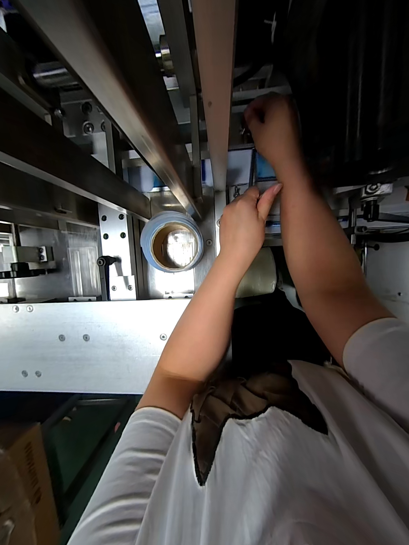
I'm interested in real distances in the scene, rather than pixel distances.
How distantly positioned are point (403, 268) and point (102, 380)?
0.83 meters

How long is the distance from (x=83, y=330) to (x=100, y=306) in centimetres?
5.8

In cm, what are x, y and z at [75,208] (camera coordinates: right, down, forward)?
(-22.6, -11.3, 33.0)

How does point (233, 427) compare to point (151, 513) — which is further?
point (233, 427)

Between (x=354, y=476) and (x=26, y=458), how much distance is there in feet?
3.30

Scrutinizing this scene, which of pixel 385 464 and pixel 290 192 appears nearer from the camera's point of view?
pixel 385 464

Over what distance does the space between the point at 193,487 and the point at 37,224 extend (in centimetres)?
46.4

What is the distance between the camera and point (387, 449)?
0.14 meters

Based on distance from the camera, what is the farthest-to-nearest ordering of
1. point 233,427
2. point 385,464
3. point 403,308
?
point 403,308 → point 233,427 → point 385,464

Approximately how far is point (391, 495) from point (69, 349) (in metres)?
0.45

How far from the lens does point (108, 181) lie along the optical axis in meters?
0.24

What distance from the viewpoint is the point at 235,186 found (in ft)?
1.17

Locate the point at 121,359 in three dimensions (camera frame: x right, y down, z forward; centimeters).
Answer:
(-15.4, 16.2, 35.2)

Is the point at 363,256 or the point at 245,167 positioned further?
the point at 363,256

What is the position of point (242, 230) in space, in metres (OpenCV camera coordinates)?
(0.053, -0.058, 0.261)

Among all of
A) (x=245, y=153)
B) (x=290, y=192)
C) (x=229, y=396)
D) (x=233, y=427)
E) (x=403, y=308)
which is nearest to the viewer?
(x=233, y=427)

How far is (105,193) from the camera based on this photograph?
23.5cm

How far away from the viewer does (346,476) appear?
0.453ft

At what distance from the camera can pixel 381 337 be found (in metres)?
0.19

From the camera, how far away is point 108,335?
1.149 ft

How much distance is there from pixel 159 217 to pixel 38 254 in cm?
27.2

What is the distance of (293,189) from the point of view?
0.876 feet

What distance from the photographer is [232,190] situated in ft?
1.17
